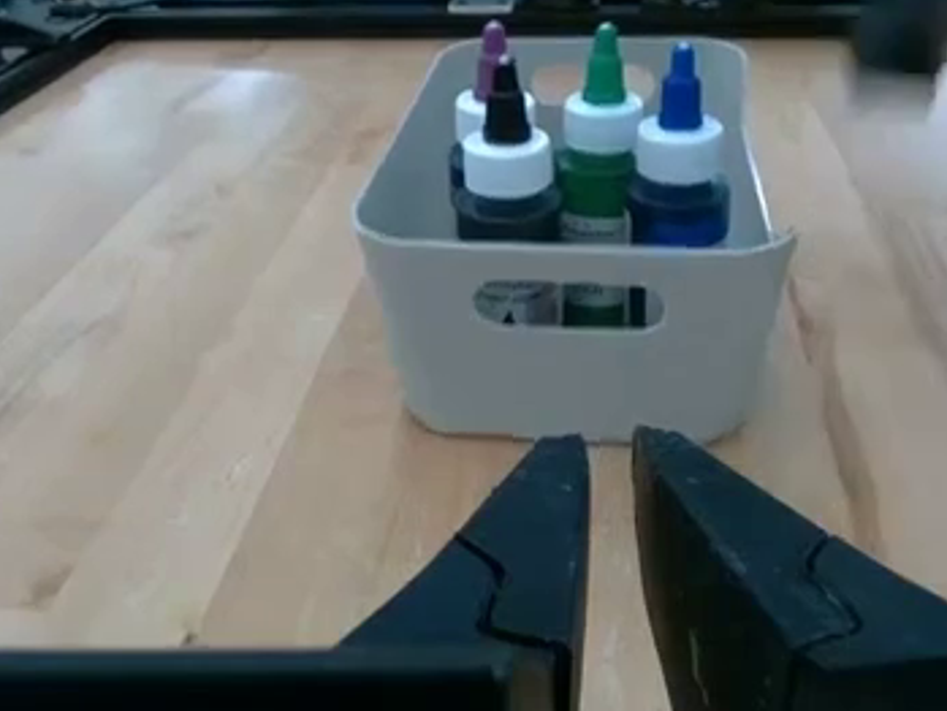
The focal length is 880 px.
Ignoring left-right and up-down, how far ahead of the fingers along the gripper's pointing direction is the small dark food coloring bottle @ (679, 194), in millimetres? 170 millimetres
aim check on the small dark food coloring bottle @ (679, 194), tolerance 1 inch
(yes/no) no
